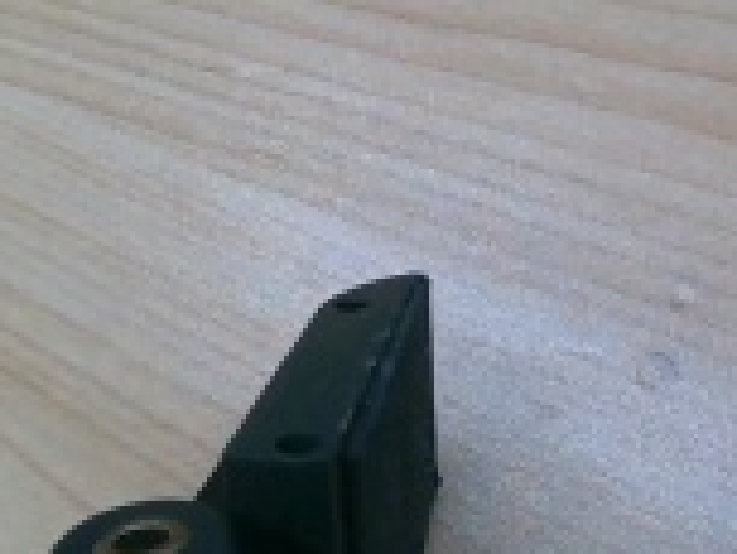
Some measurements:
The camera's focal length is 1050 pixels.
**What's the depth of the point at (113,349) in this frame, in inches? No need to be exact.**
Approx. 5 in

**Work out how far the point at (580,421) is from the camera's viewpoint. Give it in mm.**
Approx. 112 mm

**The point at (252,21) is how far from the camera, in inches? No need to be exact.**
Approx. 6 in

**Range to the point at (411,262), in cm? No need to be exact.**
Approx. 13 cm

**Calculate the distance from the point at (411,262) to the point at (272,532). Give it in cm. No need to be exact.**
Approx. 6 cm

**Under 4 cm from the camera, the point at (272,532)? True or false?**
False

